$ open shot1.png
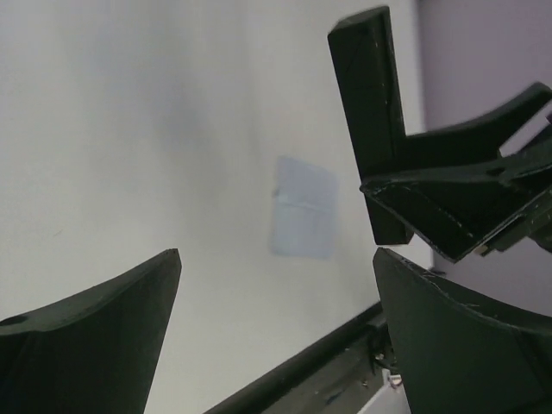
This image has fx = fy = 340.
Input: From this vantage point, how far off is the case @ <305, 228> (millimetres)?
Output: 494 mm
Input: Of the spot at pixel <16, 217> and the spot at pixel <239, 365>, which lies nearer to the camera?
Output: the spot at pixel <16, 217>
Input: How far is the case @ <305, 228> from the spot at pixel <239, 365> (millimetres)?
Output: 203 mm
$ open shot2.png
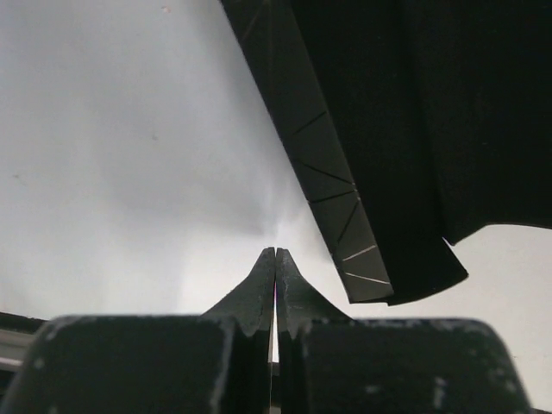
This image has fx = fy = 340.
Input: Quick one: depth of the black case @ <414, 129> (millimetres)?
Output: 135 mm
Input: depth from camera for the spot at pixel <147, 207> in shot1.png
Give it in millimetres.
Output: 325 mm
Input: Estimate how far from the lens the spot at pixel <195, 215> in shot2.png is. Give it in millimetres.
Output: 156 mm
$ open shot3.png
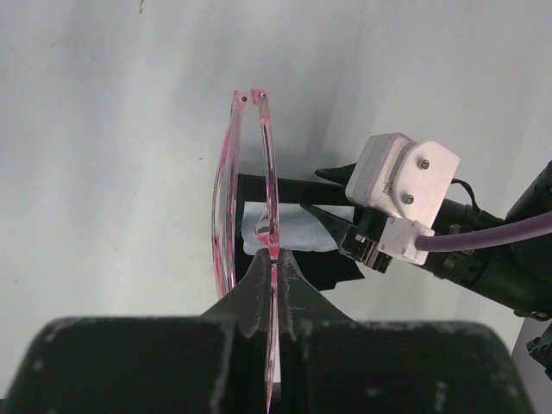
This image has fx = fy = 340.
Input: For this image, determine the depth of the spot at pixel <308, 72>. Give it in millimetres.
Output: 318 mm
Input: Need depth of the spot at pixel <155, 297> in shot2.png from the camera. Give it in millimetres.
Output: 182 mm
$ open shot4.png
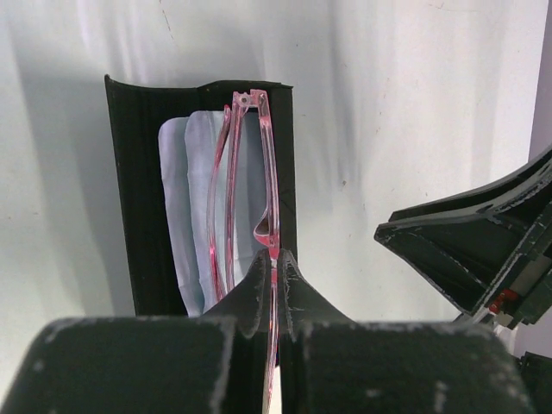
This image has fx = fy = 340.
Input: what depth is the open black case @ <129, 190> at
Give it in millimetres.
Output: 155 mm
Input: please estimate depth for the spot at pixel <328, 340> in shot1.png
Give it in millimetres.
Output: 526 mm
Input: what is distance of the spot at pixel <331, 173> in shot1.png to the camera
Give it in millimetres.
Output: 546 mm
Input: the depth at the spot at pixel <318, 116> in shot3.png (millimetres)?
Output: 334 mm
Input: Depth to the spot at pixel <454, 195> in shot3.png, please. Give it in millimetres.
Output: 483 mm
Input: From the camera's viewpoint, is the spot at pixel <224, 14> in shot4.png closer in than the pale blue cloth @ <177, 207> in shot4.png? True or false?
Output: false
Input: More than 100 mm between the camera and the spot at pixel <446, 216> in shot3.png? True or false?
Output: true
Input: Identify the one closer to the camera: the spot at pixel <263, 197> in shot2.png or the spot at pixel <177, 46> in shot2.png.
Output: the spot at pixel <177, 46> in shot2.png
